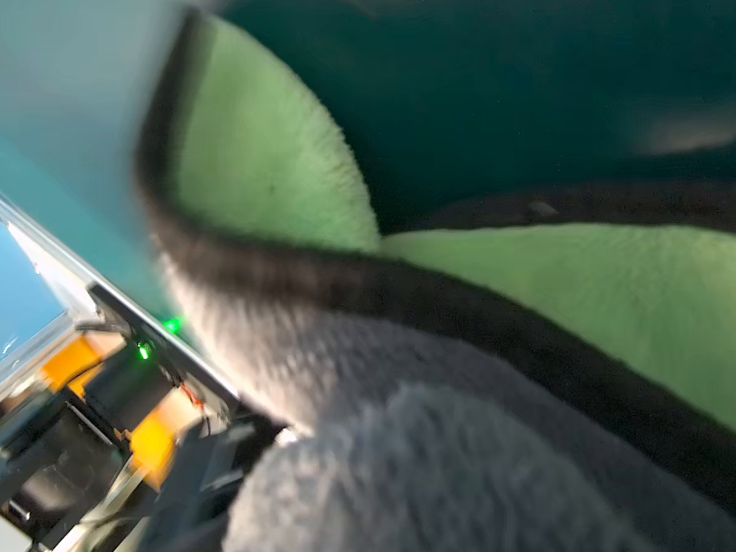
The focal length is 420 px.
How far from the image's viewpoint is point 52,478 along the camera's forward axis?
1.135 feet

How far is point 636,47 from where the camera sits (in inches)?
2.27

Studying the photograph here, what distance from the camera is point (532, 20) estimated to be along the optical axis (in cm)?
6.2

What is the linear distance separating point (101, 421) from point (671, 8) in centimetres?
45.3

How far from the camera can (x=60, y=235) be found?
1.299 feet

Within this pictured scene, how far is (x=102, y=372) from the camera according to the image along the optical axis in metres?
0.393

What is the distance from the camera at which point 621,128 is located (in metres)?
0.066

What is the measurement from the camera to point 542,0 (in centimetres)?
6.0

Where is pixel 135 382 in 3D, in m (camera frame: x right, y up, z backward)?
(-0.219, -0.091, -0.402)

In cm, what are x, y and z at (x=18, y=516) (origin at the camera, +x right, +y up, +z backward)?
(-26.4, -16.8, -33.2)

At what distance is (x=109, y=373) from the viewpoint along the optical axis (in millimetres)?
394

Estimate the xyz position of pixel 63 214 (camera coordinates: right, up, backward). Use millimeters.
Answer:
(-253, 48, -344)

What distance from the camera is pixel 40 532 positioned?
1.109 ft
